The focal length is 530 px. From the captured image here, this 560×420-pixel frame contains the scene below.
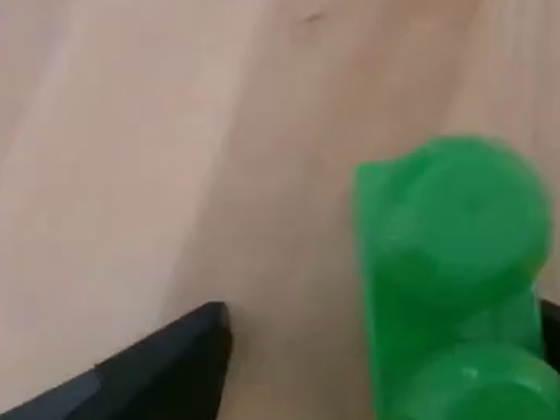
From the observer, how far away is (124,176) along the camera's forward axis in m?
0.119

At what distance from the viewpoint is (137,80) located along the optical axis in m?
0.123

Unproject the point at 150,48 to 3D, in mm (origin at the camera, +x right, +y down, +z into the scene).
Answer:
(-29, -37, 125)

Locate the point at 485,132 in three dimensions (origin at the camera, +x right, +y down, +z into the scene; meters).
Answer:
(0.045, -0.017, 0.112)

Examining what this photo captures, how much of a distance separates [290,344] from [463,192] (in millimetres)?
49

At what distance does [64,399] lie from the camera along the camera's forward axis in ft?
0.223

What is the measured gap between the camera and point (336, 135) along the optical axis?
116 millimetres

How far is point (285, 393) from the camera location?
10.5cm

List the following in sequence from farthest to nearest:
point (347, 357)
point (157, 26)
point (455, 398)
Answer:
point (157, 26) > point (347, 357) > point (455, 398)

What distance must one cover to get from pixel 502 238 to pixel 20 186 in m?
0.101

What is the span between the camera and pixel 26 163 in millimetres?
122

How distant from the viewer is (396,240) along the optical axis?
0.261ft

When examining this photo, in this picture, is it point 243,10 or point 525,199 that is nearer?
point 525,199

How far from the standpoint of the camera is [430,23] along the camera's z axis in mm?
119

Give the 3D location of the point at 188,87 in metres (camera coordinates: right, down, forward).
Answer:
(-0.020, -0.027, 0.122)

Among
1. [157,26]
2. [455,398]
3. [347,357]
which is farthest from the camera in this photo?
[157,26]

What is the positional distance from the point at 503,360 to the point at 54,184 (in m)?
0.098

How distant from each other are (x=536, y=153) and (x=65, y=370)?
109mm

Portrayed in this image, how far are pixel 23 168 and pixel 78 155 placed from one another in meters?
0.013

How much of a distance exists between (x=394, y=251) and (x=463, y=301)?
13 mm

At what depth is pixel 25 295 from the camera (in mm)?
115

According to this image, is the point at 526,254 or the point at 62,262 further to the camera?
the point at 62,262

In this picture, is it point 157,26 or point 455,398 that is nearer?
point 455,398
